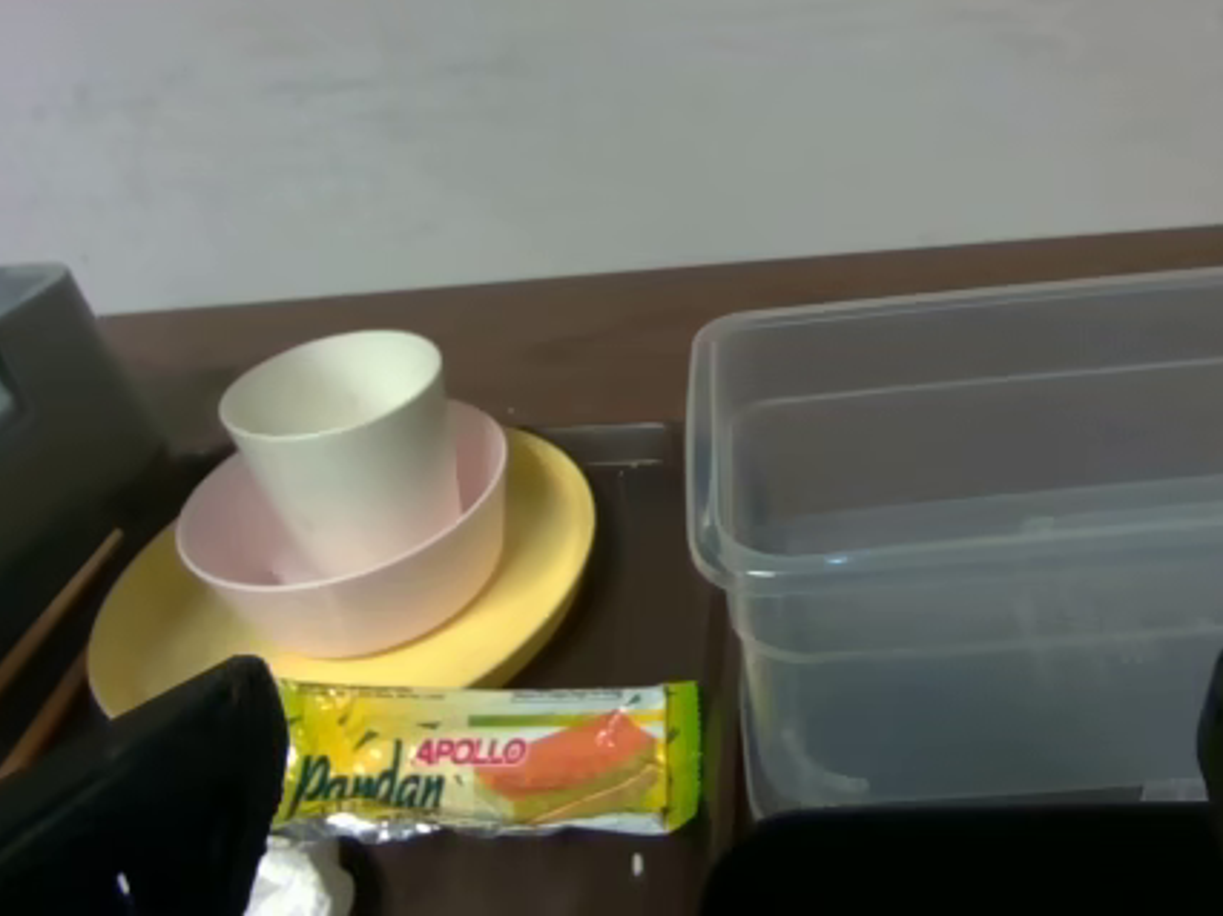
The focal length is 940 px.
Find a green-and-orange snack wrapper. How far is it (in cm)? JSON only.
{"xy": [409, 759], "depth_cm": 26.9}
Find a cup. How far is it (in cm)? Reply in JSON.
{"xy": [366, 426], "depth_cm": 29.5}
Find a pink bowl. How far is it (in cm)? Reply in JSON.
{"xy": [360, 613], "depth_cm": 31.3}
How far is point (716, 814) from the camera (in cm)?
26.1
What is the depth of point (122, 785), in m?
0.075
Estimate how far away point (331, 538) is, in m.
0.318
